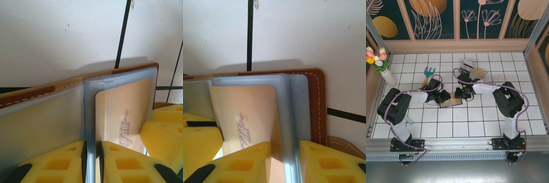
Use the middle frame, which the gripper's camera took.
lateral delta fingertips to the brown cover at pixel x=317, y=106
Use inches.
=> Right by 0.7 in.
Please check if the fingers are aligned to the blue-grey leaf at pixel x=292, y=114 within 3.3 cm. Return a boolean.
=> True
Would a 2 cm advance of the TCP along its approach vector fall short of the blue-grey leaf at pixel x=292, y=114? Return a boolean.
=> False
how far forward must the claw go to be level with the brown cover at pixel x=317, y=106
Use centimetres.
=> About 0.7 cm.
